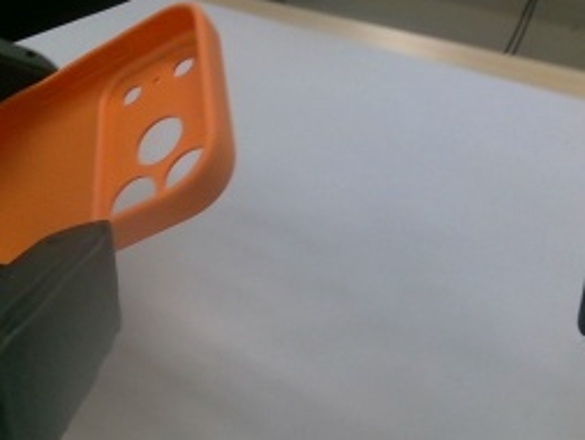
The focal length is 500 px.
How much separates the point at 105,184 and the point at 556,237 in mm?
223

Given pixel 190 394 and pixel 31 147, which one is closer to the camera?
pixel 31 147

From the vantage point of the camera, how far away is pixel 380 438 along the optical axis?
18.4cm

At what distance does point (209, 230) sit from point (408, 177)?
0.123 m

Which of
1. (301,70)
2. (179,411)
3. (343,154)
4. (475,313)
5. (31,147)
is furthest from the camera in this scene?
(301,70)

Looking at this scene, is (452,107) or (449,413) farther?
(452,107)

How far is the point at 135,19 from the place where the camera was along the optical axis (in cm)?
52.5

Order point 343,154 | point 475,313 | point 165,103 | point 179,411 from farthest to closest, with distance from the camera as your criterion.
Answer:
point 343,154 > point 475,313 > point 179,411 > point 165,103

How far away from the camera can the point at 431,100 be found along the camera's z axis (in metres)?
0.373

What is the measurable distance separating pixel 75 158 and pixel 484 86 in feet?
1.073

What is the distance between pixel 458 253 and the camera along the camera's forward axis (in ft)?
0.830

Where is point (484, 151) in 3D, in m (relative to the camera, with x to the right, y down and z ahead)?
(0.124, -0.044, 0.321)

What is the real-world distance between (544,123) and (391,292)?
19.6cm

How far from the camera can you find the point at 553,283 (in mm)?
236

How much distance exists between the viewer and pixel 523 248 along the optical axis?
0.834 ft

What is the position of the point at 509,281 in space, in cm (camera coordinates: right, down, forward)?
(10.4, 2.9, 23.8)

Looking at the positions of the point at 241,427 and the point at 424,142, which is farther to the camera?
the point at 424,142

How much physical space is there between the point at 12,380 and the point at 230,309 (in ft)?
0.568

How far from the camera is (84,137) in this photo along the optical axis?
6.37 inches

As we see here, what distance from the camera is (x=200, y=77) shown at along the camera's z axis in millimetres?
149

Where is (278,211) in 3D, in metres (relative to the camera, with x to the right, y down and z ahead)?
(-0.008, -0.005, 0.282)

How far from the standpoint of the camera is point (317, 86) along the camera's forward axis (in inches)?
15.60

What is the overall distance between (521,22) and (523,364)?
139.9 cm
